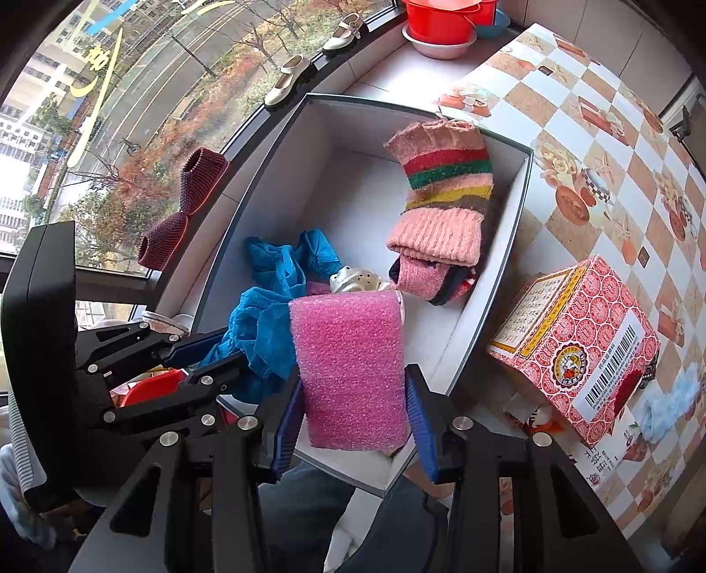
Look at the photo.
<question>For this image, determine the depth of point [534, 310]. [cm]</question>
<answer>13.8 centimeters.</answer>
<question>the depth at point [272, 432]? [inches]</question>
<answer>2.8 inches.</answer>
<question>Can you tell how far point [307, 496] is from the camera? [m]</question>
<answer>0.294 meters.</answer>
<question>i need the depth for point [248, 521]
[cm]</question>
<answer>3.9 centimeters.</answer>
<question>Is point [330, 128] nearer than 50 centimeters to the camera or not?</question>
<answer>Yes.</answer>
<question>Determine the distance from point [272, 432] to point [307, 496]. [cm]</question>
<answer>32.1 centimeters.</answer>
